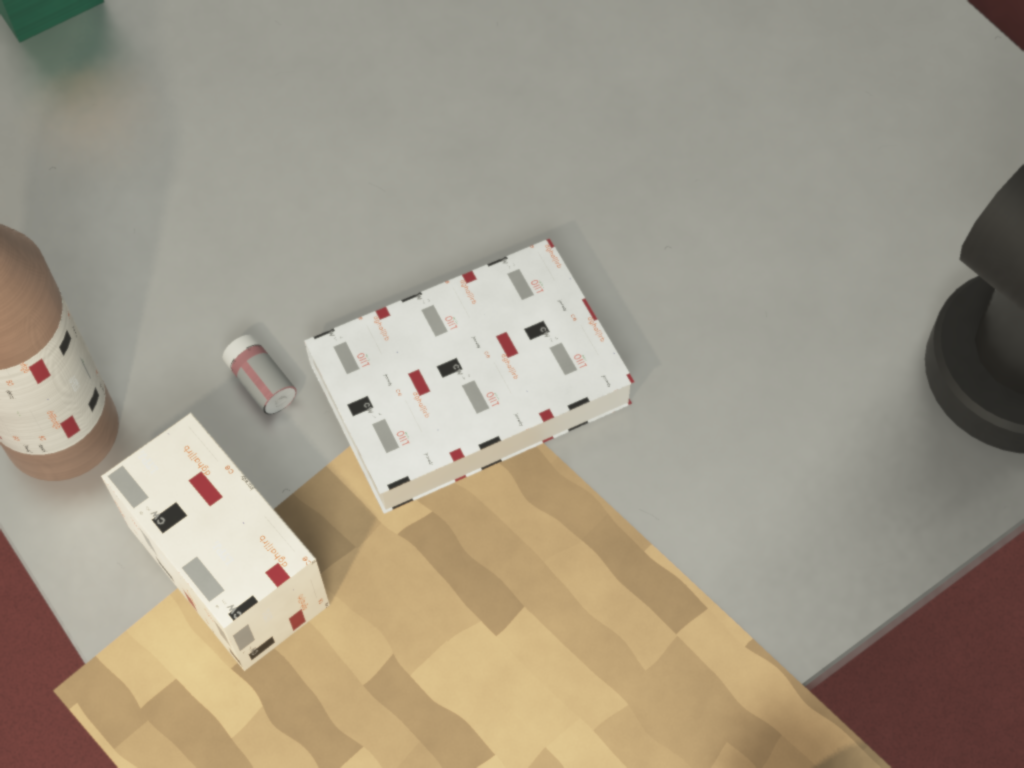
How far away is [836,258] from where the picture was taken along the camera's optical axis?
1.159 metres

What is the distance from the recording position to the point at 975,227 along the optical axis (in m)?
0.973

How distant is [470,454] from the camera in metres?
1.056

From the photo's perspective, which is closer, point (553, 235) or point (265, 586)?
point (265, 586)

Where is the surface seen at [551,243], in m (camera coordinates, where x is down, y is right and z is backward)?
(-0.095, 0.027, -1.128)

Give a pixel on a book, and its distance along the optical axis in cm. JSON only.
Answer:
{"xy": [468, 374], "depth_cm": 108.2}

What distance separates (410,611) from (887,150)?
0.484m

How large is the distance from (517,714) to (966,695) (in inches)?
34.01

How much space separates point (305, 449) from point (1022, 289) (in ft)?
1.511

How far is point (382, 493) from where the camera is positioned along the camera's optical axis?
1.048 m

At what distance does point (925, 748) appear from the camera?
5.571 ft

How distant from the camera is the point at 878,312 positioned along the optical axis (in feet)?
3.733

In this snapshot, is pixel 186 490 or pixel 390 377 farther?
pixel 390 377

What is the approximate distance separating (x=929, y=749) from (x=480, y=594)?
0.827 meters

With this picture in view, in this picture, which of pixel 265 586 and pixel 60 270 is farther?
pixel 60 270

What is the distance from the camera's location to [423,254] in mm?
1164

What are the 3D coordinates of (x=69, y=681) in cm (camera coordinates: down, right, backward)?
(18.2, -27.1, -102.0)

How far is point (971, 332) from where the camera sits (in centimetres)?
108.9

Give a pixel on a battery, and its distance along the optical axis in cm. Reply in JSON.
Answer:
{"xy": [259, 374], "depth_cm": 109.1}
